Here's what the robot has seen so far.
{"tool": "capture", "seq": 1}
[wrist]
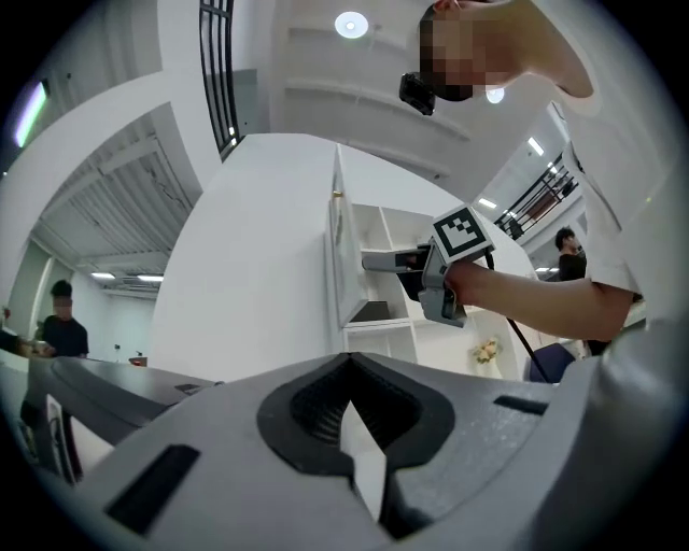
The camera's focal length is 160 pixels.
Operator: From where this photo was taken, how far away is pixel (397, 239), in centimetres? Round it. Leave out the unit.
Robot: 114
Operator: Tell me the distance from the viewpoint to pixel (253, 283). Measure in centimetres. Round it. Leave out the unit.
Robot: 79
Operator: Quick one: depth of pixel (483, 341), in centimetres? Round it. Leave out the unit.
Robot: 84
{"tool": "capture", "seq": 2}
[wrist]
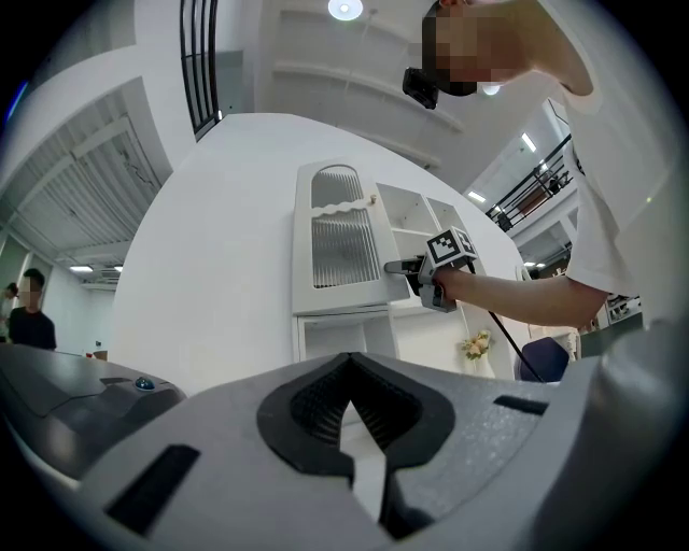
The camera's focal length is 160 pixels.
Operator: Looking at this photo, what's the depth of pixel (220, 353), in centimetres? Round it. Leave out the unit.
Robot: 50
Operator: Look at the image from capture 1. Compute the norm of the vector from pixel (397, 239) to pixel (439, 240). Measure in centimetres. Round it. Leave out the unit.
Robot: 100
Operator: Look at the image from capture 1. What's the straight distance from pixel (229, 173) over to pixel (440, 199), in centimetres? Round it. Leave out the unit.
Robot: 223
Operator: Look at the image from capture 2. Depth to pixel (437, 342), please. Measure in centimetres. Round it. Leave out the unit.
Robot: 77
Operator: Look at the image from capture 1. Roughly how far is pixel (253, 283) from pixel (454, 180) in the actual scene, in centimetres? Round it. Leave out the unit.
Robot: 744
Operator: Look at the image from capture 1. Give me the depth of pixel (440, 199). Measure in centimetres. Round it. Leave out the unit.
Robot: 164
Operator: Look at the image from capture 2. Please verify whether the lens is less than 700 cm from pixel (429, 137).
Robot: Yep.
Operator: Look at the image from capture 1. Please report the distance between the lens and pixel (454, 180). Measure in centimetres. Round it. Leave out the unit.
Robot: 514
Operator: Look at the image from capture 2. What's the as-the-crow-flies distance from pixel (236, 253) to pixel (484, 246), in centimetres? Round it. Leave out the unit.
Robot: 206
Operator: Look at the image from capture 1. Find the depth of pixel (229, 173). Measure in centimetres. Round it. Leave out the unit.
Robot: 118
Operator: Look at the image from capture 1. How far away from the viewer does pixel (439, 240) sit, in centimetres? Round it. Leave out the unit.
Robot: 19
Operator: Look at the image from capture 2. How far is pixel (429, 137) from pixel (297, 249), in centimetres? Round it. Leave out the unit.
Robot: 640
